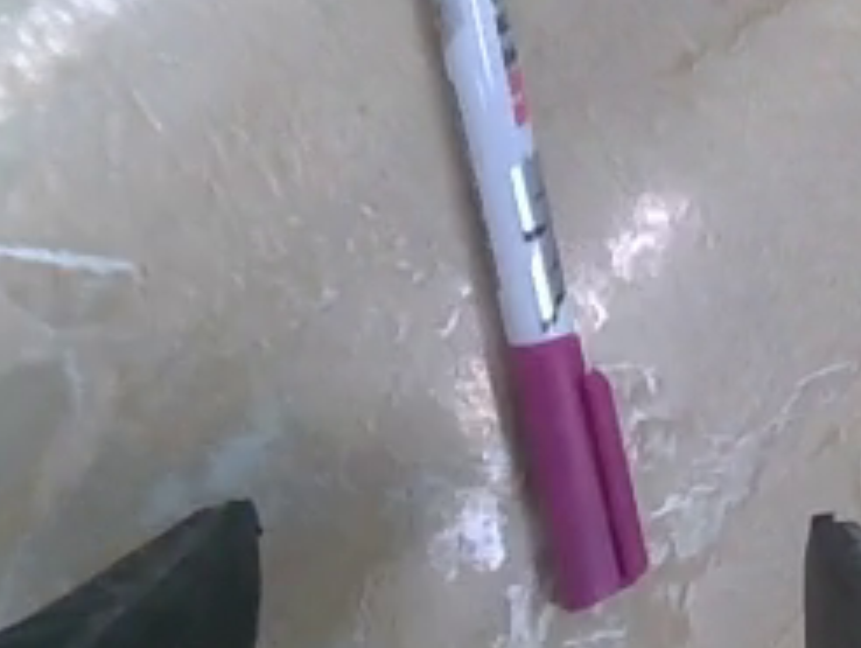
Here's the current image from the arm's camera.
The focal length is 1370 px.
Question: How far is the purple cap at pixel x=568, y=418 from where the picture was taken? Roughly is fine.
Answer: Depth: 0.20m.

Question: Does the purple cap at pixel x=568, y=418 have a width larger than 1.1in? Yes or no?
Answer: No.

